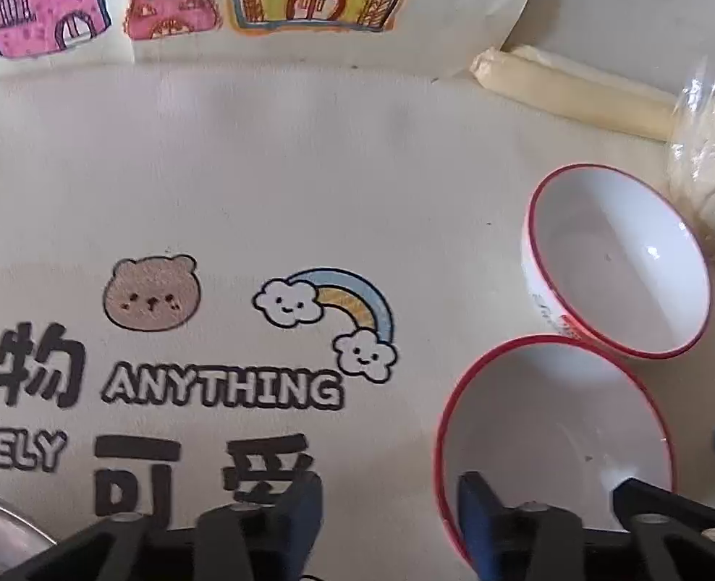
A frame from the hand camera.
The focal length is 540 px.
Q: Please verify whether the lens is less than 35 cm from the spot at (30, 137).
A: Yes
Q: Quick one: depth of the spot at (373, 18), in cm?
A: 24.6 cm
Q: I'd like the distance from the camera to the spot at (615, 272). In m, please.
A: 0.231 m
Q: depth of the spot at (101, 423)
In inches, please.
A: 6.9 in
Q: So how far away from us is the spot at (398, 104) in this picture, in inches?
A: 10.3 in
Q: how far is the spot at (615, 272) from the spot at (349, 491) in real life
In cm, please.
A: 15.5 cm
